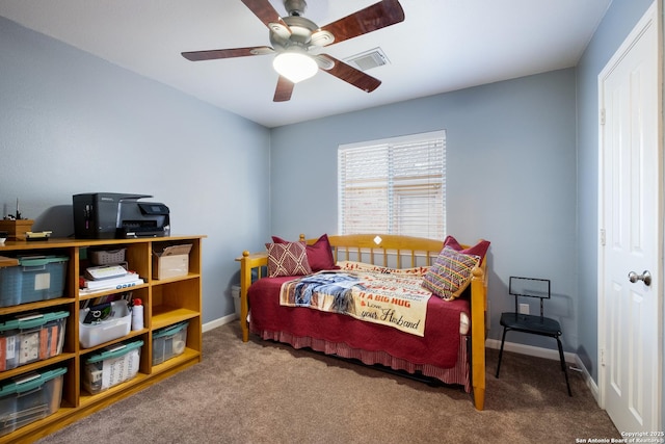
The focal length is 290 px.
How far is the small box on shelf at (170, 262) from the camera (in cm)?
223.6
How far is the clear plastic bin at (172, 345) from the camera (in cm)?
222.6
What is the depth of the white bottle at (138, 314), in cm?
200.8
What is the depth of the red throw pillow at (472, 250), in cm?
210.5
